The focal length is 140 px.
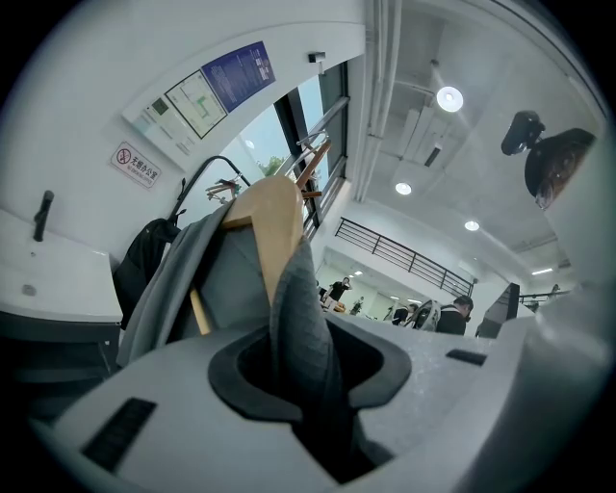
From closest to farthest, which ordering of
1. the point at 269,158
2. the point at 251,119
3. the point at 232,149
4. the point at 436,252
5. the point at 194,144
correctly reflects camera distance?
the point at 194,144 → the point at 251,119 → the point at 232,149 → the point at 269,158 → the point at 436,252

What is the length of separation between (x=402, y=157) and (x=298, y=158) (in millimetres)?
3622

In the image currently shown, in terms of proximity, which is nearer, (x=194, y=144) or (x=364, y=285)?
(x=194, y=144)

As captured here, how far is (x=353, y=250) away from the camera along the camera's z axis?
16.578ft

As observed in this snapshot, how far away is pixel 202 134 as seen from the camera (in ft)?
1.724

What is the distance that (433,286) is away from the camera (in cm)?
415.5

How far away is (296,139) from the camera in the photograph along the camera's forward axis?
1.578 m

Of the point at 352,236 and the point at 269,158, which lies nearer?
the point at 269,158

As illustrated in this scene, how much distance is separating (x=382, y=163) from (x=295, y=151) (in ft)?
11.954

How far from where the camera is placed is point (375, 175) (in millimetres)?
4489

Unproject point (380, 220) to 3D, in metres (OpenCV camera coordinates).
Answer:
(2.777, -0.921, 5.126)

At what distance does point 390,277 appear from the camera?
15.086 feet

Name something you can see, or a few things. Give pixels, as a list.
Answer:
- wooden hanger [273, 226]

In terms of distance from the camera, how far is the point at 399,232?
15.967 ft

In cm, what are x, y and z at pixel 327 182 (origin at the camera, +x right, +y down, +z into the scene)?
(52.1, -158.9, 353.9)

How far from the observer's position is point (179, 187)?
0.571 m

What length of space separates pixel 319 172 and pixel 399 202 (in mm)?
4064

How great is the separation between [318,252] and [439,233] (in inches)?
190.99
